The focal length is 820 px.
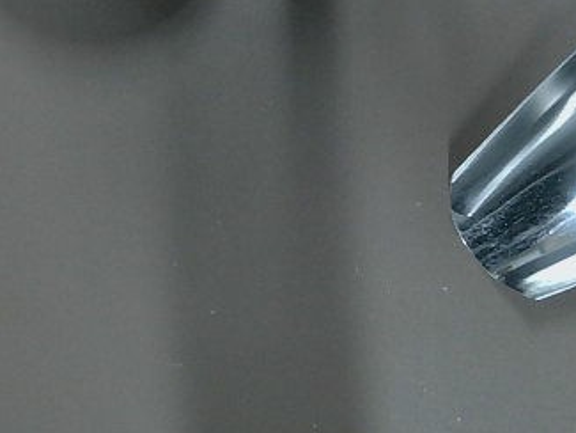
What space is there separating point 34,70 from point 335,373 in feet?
0.70

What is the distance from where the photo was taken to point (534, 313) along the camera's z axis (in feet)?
1.25

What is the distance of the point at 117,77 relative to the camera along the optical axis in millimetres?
415

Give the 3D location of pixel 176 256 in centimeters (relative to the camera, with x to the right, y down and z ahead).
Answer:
(-5.5, 2.0, 41.2)

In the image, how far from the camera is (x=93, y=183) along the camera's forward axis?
0.42m

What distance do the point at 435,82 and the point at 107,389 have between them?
22.1 centimetres

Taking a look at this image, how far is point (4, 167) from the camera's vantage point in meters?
0.43

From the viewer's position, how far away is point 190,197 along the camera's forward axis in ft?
1.34

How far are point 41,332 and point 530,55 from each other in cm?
27.7

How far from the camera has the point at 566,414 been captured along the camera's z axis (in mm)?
380

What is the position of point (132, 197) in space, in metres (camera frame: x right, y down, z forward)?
(-0.077, -0.009, 0.415)

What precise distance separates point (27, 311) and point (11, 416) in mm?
53

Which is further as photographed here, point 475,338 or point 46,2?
point 46,2

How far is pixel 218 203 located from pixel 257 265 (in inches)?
1.42

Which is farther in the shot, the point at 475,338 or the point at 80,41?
the point at 80,41

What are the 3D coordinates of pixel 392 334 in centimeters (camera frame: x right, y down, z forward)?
(5.1, 5.7, 39.4)

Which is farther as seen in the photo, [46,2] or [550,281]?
[46,2]

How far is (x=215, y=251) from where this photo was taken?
0.41 meters

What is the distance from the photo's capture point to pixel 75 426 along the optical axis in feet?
1.39

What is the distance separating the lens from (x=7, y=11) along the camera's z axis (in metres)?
0.42

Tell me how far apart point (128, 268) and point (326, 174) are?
0.11m

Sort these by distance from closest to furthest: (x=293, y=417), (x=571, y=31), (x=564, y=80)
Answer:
(x=564, y=80), (x=571, y=31), (x=293, y=417)

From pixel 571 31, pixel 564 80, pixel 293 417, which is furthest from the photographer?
pixel 293 417
